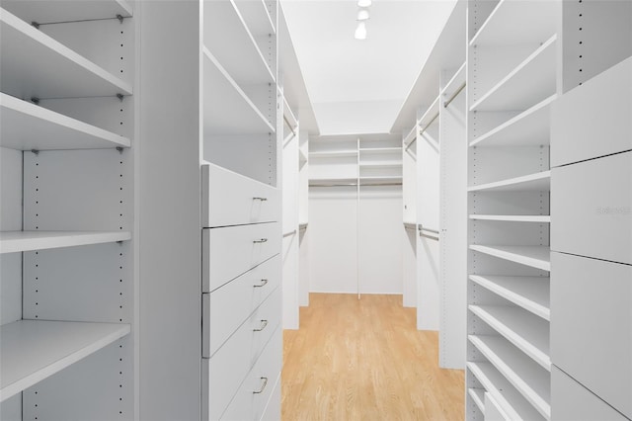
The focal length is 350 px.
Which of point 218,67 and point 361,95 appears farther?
point 361,95

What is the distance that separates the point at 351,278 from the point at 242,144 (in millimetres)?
3296

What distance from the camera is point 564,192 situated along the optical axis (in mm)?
901

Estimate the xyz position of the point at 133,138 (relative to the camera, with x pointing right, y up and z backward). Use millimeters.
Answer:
(-486, 191, -923)

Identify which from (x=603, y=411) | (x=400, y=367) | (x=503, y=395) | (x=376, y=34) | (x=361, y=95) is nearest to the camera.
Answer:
(x=603, y=411)

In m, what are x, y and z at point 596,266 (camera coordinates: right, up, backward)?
(0.63, -0.12, -0.77)

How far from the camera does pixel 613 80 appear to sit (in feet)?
2.35

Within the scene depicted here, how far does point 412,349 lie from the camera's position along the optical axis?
2.83 m

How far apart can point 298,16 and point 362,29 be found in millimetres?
513

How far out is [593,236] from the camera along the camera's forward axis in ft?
2.58

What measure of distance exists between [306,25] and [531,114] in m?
2.21

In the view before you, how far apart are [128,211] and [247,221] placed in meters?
0.40

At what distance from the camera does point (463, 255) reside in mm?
2504

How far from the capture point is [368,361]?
2.58 meters

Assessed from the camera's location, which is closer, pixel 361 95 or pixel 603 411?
pixel 603 411

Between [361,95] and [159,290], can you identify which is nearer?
[159,290]

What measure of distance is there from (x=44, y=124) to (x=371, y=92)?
3.99 meters

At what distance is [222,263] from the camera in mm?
993

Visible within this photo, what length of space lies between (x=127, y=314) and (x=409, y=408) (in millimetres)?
1672

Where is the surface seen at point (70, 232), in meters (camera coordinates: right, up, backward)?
(-0.64, -0.06, -0.90)

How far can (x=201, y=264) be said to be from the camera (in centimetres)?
90

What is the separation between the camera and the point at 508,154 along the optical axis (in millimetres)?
1705

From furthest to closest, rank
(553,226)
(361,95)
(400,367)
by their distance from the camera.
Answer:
(361,95)
(400,367)
(553,226)
